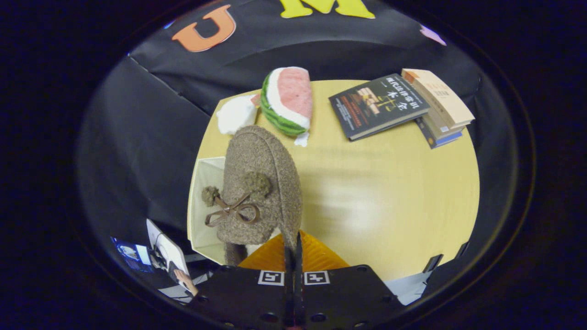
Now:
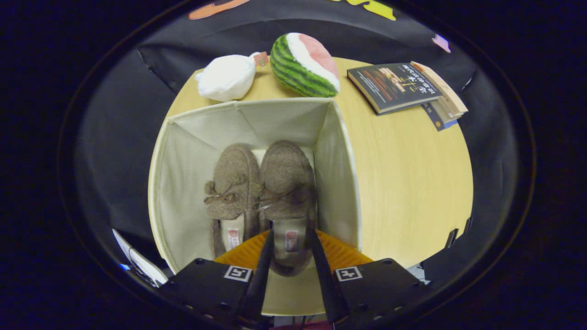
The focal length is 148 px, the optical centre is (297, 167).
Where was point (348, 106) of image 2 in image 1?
[324, 135]
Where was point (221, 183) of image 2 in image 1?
[228, 192]
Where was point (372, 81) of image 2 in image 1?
[347, 107]
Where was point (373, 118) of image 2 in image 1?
[346, 145]
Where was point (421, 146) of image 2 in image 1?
[399, 168]
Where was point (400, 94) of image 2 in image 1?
[372, 117]
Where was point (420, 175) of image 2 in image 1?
[389, 198]
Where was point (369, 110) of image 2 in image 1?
[343, 137]
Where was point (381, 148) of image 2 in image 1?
[346, 172]
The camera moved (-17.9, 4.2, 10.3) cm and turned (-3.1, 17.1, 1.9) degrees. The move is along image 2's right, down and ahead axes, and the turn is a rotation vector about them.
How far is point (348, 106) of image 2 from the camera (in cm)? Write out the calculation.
In image 1: (324, 135)
Lens distortion: too large to triangulate
Depth by eye ~ 32.2 cm
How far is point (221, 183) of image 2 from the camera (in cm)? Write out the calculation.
In image 1: (228, 192)
Lens distortion: too large to triangulate
Depth by eye ~ 20.4 cm
